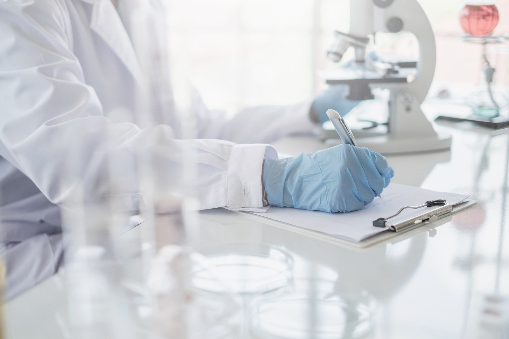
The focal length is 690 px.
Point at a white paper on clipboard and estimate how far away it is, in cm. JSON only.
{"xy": [365, 215], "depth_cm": 81.0}
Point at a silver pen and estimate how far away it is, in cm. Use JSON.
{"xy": [342, 128], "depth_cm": 81.4}
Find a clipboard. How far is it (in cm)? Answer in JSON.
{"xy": [371, 239], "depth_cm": 75.0}
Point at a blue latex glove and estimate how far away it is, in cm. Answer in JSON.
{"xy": [327, 179], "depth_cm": 82.2}
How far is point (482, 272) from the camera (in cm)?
68.6
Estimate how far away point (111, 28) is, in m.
1.076
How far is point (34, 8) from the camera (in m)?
0.901
